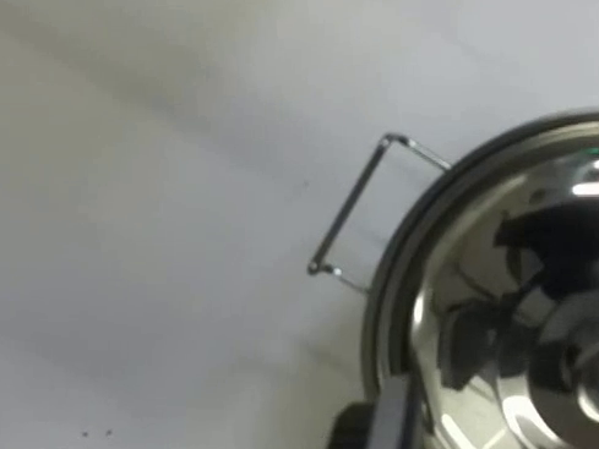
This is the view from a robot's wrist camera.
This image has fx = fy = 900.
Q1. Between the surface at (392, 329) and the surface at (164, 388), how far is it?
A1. 74 mm.

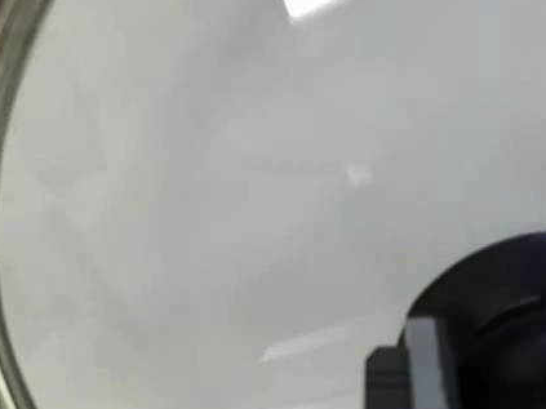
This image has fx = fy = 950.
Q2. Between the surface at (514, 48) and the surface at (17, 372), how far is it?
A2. 157 mm.

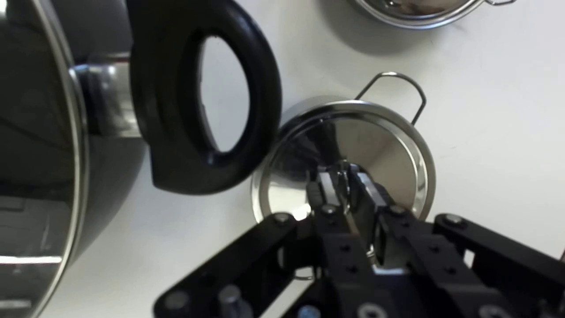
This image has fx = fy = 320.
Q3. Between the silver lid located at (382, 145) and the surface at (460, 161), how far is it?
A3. 86 mm.

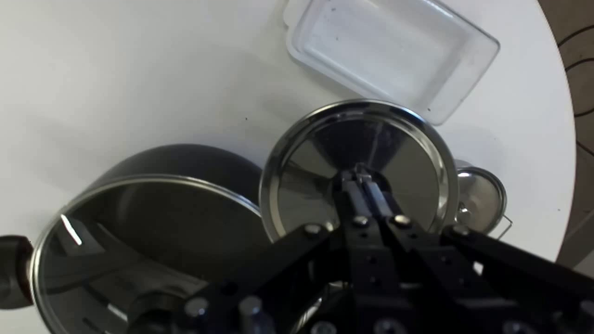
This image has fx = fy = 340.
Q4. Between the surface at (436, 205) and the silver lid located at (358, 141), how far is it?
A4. 58 mm.

